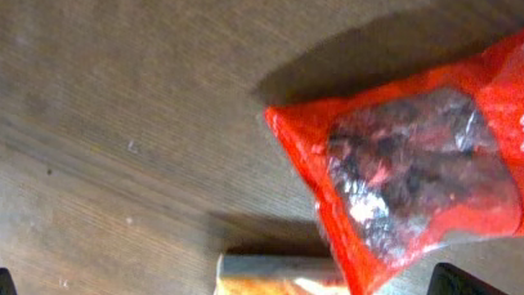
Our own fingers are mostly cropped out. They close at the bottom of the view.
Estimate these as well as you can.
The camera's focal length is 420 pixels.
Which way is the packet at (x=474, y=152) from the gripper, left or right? right
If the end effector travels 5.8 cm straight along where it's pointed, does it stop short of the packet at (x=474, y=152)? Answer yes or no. yes
